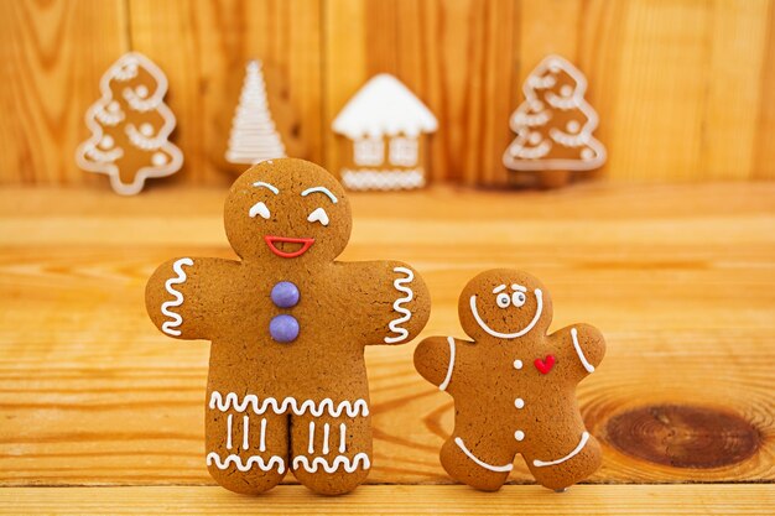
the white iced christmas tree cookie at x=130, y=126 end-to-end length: 4 inches
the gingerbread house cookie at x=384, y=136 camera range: 33 inches
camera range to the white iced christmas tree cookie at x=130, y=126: 33 inches
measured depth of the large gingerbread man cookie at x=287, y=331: 19 inches
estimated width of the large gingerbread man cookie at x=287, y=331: 5 inches
